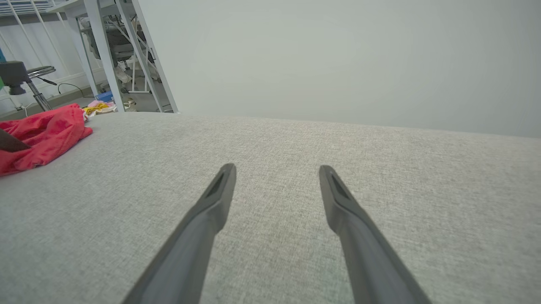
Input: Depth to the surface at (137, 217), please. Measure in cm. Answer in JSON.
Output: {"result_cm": 15.3}
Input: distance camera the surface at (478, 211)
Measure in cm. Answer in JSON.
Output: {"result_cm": 12.5}
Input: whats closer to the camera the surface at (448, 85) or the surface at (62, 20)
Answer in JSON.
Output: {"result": "surface at (448, 85)"}
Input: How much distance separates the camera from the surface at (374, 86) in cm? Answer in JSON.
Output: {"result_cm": 43.9}
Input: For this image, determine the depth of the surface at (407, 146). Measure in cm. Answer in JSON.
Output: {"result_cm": 20.3}
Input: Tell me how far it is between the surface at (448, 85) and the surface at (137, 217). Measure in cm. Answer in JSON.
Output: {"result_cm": 52.4}
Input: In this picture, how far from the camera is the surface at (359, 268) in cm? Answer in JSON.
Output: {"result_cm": 6.3}
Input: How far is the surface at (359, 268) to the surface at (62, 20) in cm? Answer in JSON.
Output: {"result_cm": 347.5}
